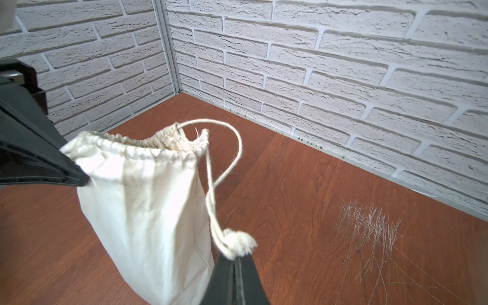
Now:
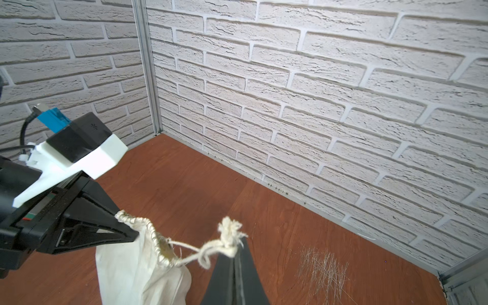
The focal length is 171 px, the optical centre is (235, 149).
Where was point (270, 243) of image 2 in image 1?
[302, 196]
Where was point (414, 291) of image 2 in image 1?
out of view
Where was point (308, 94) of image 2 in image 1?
[359, 4]
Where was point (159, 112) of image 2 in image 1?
[177, 69]
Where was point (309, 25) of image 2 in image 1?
out of view
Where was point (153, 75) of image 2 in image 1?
[166, 25]
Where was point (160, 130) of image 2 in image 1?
[180, 90]
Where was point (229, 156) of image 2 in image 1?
[253, 110]
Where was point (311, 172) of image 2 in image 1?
[355, 118]
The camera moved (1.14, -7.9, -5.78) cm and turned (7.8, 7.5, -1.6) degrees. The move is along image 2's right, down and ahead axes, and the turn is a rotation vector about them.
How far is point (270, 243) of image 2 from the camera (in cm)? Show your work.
Match in image 1: (302, 196)
Lens distortion: small, but non-square pixels can throw off triangulation
Depth by eye: about 50.7 cm
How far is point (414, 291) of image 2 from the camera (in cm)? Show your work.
Match in image 1: out of view, so can't triangulate
Depth by eye: about 44.9 cm
